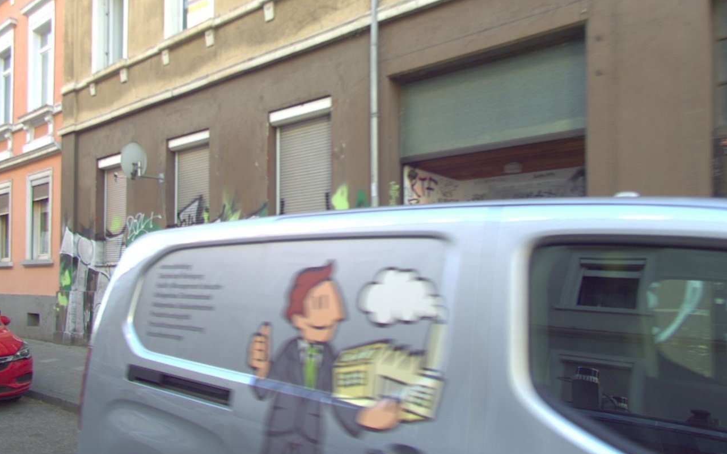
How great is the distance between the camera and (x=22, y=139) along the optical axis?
12925mm

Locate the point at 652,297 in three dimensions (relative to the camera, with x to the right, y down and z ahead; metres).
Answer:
(0.65, 0.16, 1.36)

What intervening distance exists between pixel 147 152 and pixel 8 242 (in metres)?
7.28

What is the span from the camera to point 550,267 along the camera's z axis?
1.35m

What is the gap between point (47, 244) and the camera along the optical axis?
11.8 metres

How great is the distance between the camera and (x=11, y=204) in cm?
1312

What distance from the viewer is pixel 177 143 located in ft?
30.7

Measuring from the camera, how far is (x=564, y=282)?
57.4 inches

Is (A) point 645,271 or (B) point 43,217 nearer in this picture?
(A) point 645,271

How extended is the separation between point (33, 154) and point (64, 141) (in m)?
1.39

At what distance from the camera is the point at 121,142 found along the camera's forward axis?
33.9 feet

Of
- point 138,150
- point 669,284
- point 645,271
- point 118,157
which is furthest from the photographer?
point 118,157

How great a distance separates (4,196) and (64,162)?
3.48m

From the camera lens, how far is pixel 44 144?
12039mm

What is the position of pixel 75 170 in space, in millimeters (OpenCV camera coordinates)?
(-5978, -1145, 11274)

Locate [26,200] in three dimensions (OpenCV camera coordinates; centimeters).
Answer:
(-794, -62, 1263)

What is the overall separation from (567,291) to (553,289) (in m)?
0.03

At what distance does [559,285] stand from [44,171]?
13.2 metres

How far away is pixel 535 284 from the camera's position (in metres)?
1.45

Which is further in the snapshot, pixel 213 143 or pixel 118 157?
pixel 118 157

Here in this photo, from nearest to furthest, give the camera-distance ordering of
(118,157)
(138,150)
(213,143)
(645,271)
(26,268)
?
(645,271) < (213,143) < (138,150) < (118,157) < (26,268)

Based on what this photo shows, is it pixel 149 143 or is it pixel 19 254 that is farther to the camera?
pixel 19 254

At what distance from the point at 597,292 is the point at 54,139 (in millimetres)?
13081
